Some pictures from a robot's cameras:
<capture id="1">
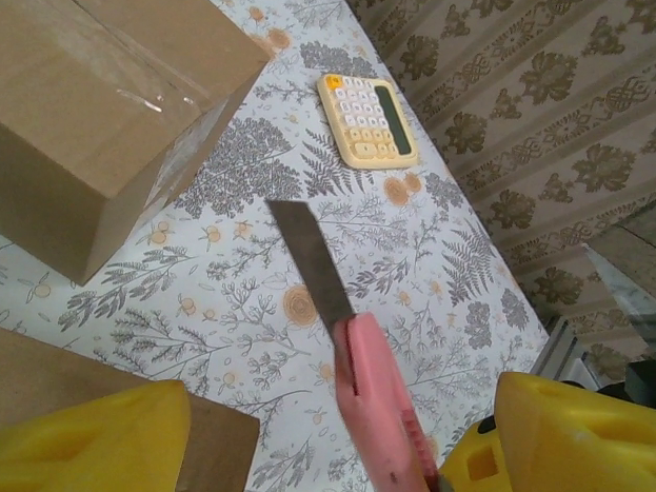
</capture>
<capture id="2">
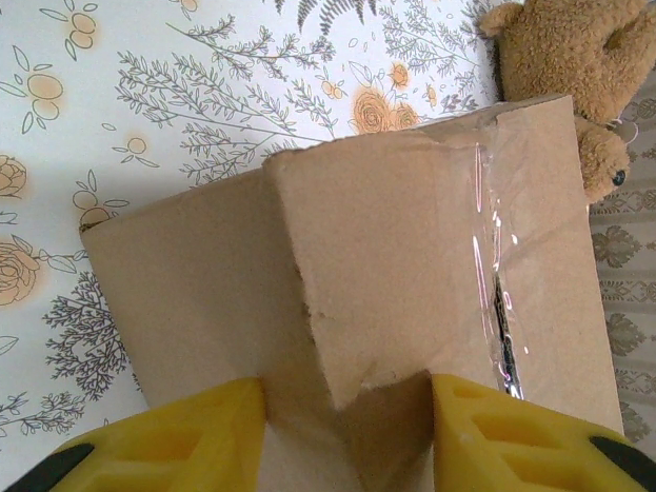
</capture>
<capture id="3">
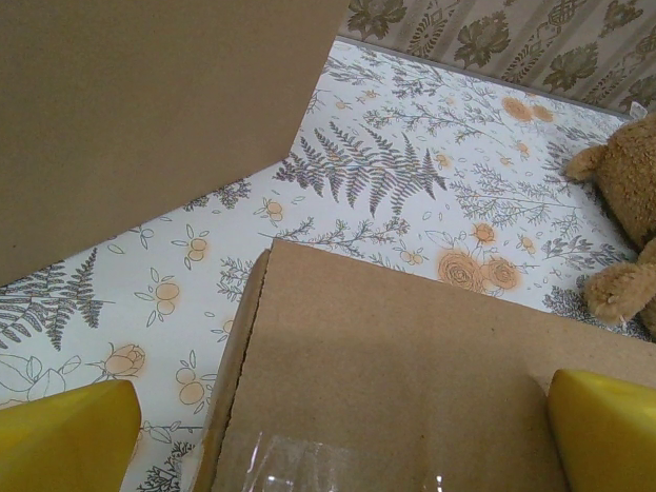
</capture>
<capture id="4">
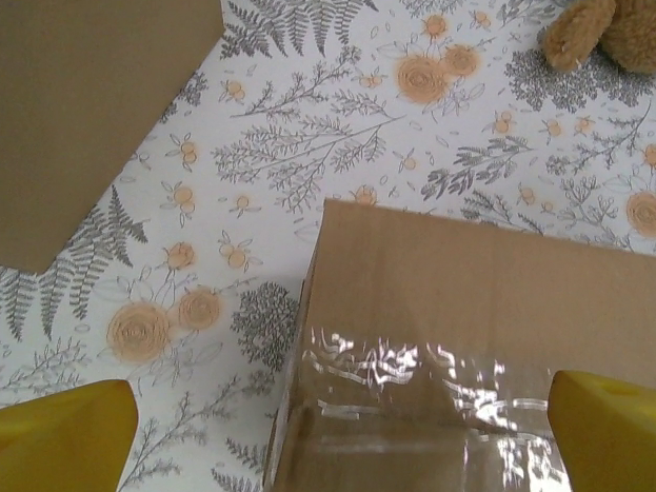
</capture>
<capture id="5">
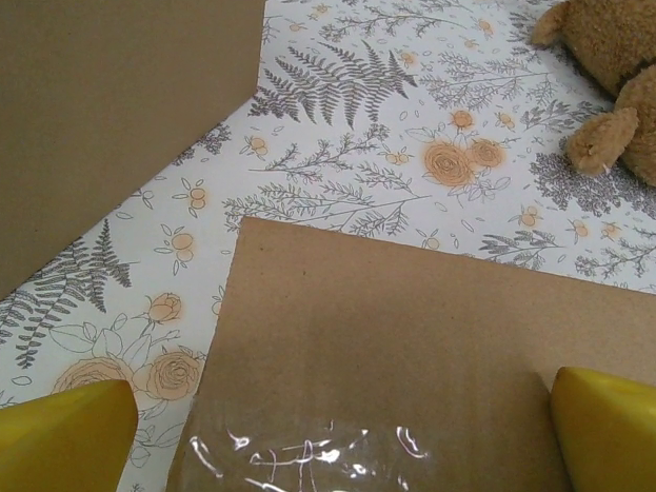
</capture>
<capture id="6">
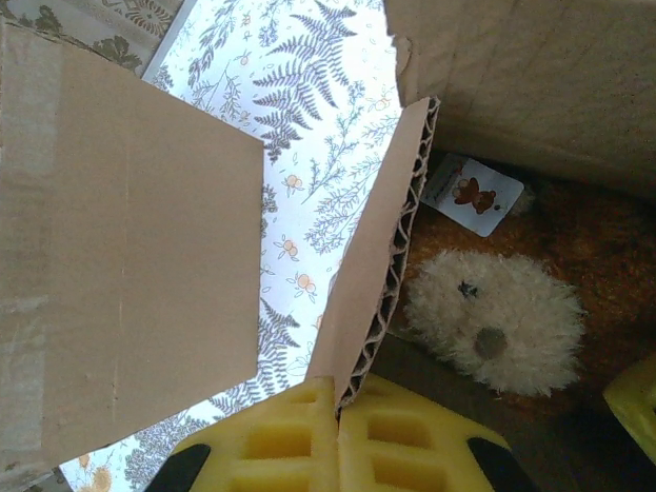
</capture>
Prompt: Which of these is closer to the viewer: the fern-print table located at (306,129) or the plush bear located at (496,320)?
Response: the plush bear

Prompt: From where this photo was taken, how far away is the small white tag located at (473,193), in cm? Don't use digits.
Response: twenty-one centimetres

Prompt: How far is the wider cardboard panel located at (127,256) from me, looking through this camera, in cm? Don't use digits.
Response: twenty-six centimetres

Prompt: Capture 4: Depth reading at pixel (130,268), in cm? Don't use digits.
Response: twenty-eight centimetres

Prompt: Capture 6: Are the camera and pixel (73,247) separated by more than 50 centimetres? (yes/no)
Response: no

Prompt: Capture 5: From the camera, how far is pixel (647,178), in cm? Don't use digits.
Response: thirty-five centimetres

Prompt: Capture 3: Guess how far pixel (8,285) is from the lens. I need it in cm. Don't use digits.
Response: twenty-two centimetres

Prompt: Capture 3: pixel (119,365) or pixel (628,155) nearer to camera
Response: pixel (119,365)

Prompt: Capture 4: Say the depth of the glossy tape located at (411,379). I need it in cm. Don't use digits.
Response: thirteen centimetres

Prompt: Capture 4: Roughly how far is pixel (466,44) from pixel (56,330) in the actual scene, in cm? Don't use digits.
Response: thirty-nine centimetres

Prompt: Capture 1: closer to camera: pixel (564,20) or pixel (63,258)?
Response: pixel (63,258)

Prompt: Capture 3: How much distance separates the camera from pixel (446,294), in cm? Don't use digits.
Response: ten centimetres

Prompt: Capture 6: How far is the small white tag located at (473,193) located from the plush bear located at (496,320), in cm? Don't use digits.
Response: seven centimetres

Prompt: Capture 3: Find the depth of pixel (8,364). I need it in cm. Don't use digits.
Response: twenty centimetres

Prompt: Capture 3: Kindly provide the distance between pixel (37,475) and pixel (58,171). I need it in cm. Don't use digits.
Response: fifteen centimetres

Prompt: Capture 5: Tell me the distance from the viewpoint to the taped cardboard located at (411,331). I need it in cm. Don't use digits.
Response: ten centimetres

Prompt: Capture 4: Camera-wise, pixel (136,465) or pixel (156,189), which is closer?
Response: pixel (136,465)

